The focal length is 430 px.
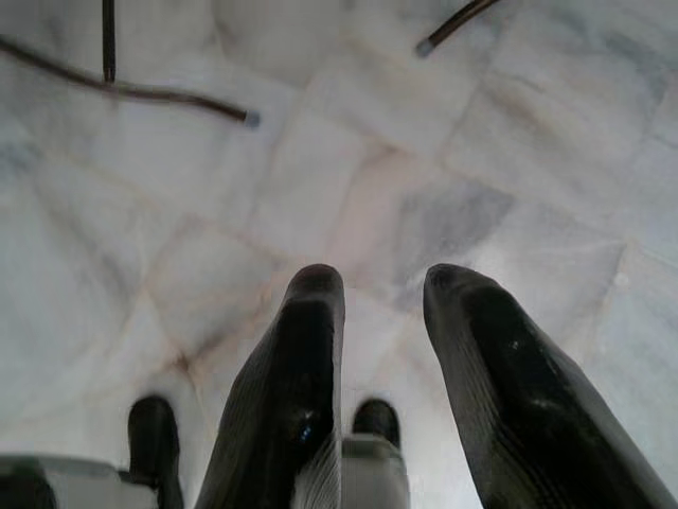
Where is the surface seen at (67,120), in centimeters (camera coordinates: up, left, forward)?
(25.9, 53.2, 83.0)

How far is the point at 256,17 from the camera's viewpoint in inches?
33.48

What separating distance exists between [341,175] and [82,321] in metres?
0.49

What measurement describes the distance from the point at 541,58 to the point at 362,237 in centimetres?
45.7

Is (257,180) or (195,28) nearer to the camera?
(257,180)

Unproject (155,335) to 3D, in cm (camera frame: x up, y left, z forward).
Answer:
(-13.1, 29.4, 68.1)

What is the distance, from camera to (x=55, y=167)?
0.80 m

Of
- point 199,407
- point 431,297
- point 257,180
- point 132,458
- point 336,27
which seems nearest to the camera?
point 431,297

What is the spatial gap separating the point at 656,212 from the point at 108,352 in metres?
0.89

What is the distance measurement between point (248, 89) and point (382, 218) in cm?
36.1

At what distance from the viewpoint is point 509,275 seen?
0.66 m

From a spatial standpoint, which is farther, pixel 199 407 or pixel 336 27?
pixel 336 27

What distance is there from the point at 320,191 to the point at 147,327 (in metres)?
0.35

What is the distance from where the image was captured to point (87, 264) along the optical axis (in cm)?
71.9

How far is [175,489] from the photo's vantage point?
1.962ft

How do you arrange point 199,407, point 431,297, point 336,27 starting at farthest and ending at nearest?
point 336,27 > point 199,407 > point 431,297

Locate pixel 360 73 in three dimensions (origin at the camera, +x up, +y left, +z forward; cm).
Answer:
(32.7, -3.8, 77.9)

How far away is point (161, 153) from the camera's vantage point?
77.2cm

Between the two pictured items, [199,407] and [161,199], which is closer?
[199,407]

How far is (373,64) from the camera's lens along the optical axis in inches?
30.83

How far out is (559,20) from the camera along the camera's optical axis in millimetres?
784

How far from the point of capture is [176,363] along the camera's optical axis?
669 mm

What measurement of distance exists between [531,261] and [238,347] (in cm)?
47.5
